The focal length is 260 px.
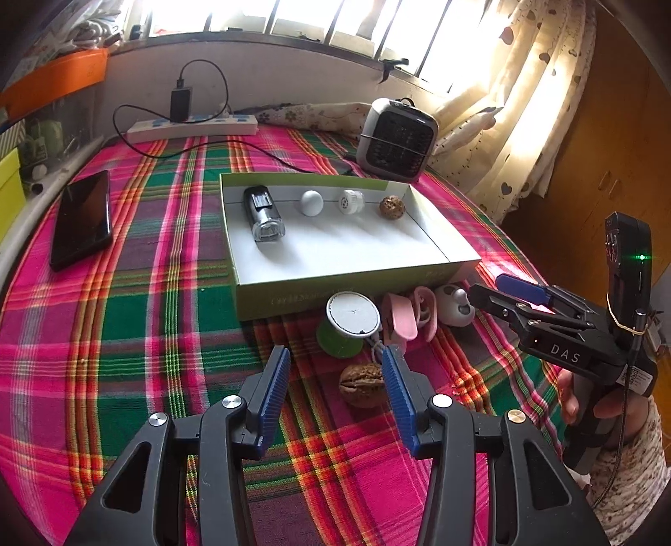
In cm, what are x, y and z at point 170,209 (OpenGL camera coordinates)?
(-16.5, 7.6, -21.4)

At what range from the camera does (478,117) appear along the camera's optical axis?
486mm

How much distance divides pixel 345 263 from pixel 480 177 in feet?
2.465

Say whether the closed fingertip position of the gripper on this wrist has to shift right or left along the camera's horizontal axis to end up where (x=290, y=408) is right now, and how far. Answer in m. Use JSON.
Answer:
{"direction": "left", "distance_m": 0.025}

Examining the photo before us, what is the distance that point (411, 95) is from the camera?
0.551 meters

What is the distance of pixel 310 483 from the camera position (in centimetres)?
10.7

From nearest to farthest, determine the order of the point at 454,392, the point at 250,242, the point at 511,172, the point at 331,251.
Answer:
1. the point at 454,392
2. the point at 250,242
3. the point at 331,251
4. the point at 511,172

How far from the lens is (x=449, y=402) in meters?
0.074

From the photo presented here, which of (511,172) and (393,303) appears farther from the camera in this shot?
(511,172)

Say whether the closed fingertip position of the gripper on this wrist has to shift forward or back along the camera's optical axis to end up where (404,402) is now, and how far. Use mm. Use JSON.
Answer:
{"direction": "back", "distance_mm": 53}

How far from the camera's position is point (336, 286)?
171 mm

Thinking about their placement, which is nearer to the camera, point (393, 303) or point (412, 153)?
point (393, 303)

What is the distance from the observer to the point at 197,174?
0.869ft

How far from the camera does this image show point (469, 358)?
0.194m

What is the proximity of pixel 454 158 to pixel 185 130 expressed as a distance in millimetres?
794

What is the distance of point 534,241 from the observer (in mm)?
841

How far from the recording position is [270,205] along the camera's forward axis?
213mm

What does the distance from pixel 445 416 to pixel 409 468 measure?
3.52 inches

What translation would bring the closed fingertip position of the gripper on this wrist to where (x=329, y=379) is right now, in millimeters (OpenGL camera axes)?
(-3, -23, -22)

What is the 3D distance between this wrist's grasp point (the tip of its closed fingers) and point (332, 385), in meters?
0.033

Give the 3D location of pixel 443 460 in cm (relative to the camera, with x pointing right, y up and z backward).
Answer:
(2.7, -4.4, -5.0)

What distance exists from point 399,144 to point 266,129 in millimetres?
277

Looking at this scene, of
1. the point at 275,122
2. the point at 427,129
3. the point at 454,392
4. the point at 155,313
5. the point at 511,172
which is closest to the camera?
the point at 155,313

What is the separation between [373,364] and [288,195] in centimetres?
19.7

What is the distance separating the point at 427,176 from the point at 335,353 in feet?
1.639

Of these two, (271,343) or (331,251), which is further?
(331,251)

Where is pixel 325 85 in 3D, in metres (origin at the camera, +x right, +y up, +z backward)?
(-0.023, 0.470, -0.475)
